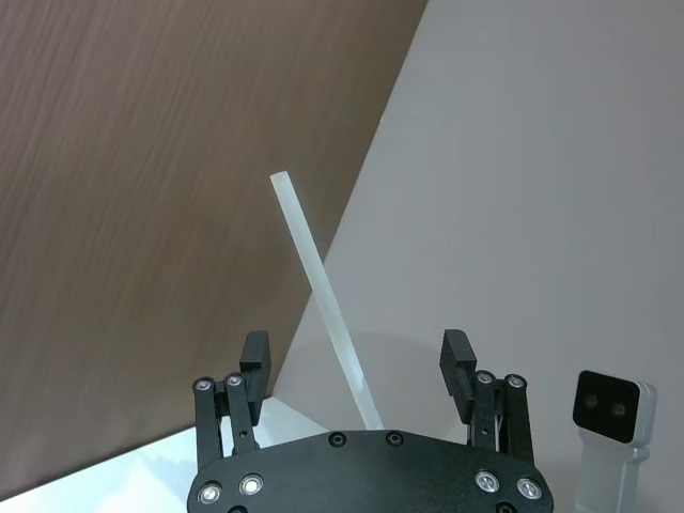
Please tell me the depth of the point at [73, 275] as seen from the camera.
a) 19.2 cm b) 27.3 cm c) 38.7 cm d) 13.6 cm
c
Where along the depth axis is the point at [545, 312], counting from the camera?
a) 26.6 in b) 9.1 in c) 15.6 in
a
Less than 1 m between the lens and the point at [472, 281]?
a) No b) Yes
b
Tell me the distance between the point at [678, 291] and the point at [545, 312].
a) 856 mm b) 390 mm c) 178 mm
c
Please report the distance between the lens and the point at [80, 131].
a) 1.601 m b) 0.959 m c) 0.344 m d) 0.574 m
c
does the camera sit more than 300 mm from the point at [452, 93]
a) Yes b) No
a
